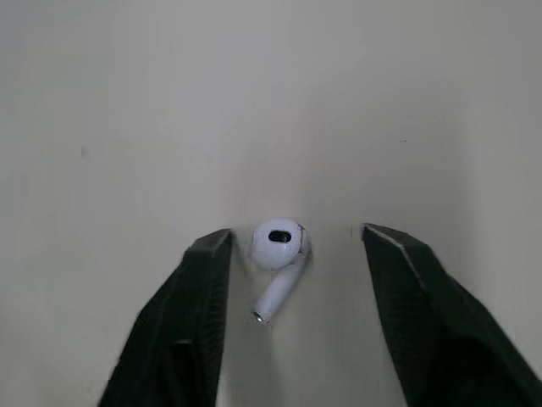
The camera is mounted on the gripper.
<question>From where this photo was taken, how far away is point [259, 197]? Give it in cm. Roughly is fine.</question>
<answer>11 cm.</answer>
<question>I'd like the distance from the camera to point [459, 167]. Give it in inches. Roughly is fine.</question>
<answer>4 in.</answer>
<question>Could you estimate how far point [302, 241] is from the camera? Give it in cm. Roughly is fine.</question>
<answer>10 cm.</answer>
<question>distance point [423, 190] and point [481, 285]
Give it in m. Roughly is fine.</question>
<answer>0.03 m.</answer>
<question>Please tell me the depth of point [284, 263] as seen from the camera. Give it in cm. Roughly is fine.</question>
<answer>9 cm.</answer>
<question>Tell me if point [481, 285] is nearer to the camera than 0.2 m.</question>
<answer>Yep.</answer>
